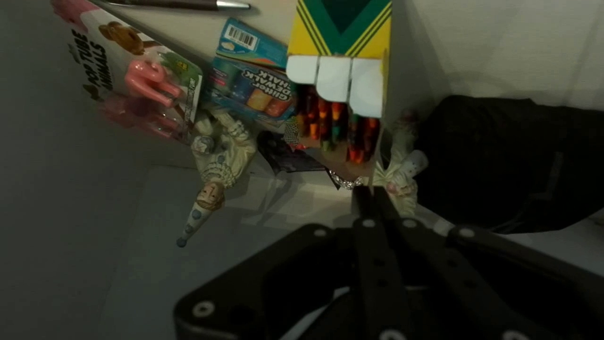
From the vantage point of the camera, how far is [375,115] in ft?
0.58

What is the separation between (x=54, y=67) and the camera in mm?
376

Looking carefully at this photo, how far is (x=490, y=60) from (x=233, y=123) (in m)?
0.26

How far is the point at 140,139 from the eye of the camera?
20.78 inches

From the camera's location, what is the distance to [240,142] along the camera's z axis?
398 mm

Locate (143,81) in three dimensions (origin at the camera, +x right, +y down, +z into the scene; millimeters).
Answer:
(-148, -82, 317)

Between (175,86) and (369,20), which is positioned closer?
(369,20)

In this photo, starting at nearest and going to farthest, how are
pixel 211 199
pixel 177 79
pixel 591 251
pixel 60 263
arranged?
pixel 177 79
pixel 211 199
pixel 60 263
pixel 591 251

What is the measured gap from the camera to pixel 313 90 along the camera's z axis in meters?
0.20

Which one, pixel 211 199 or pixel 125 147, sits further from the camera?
pixel 125 147

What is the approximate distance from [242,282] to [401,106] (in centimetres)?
30.5

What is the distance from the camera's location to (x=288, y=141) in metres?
0.35

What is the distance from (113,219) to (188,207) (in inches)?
4.48

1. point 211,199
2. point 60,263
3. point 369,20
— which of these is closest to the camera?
point 369,20

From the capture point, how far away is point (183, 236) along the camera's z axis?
0.39 meters

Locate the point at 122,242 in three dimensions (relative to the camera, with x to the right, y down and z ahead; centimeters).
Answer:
(-29.6, 11.6, 56.5)

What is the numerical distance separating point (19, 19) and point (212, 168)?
22.2 cm

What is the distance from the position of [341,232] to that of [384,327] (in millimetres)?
61

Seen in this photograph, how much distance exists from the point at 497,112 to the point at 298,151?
9.11 inches

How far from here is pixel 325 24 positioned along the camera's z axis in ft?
0.65

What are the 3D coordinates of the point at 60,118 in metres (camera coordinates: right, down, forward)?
(-0.283, -0.061, 0.402)

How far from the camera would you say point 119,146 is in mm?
523

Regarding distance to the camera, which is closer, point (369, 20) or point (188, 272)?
point (369, 20)
